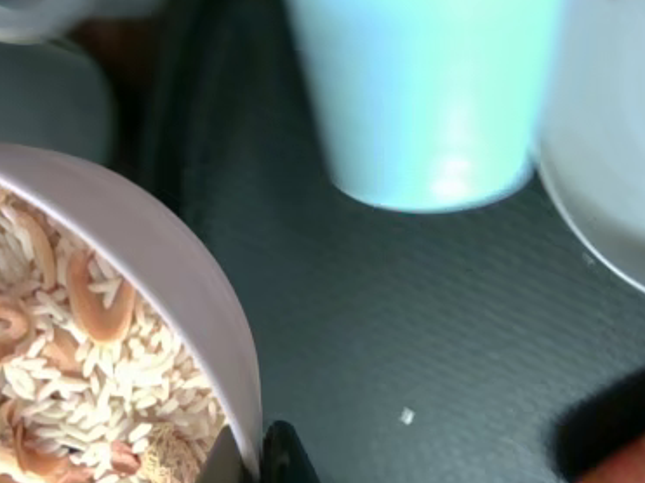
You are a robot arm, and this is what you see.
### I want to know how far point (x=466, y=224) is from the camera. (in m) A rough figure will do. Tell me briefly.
Looking through the camera, point (x=466, y=224) is about 0.21 meters away.

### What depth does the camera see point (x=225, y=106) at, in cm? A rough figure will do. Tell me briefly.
Relative to the camera, point (x=225, y=106) sits at a depth of 20 centimeters.

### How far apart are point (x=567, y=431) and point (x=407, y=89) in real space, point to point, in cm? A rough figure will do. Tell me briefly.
As the crow flies, point (x=567, y=431) to point (x=407, y=89) is 17 centimeters.

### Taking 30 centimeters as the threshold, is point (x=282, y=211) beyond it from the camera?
Nope.

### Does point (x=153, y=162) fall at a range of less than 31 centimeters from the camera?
Yep.

